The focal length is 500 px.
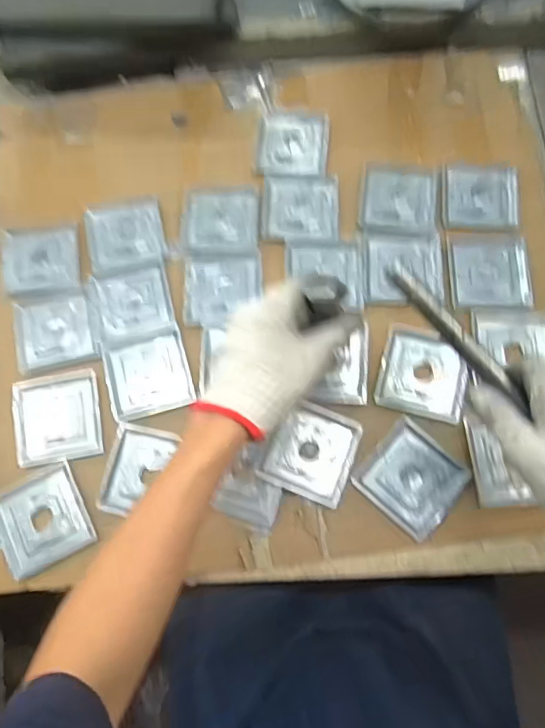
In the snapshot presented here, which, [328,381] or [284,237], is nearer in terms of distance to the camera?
[328,381]

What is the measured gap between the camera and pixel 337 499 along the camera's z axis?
0.510 metres

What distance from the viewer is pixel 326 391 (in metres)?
0.546

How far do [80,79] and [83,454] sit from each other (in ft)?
1.593

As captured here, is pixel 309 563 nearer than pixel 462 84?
Yes

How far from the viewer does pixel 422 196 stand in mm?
620

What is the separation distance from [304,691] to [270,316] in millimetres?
360

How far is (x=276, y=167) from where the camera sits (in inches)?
25.16

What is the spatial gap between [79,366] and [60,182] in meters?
0.248

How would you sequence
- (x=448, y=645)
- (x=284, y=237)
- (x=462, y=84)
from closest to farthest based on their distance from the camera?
(x=448, y=645)
(x=284, y=237)
(x=462, y=84)

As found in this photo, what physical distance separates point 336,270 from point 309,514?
0.903 ft

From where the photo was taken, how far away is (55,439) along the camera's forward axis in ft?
1.804

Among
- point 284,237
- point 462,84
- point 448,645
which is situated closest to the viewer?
point 448,645

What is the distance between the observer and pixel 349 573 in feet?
1.641

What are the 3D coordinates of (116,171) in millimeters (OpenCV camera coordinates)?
(-198, -243, 648)

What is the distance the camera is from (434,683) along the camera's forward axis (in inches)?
18.88

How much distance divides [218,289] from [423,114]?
0.354 metres

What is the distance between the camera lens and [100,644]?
0.325m

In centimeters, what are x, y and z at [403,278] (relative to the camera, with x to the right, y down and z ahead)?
(10.6, -6.9, 40.9)

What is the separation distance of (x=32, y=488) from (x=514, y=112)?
0.741 m

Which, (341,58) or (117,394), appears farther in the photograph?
(341,58)

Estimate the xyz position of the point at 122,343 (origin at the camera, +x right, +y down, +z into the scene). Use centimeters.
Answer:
(-17.1, -2.3, 57.6)

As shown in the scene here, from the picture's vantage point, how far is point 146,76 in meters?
0.675
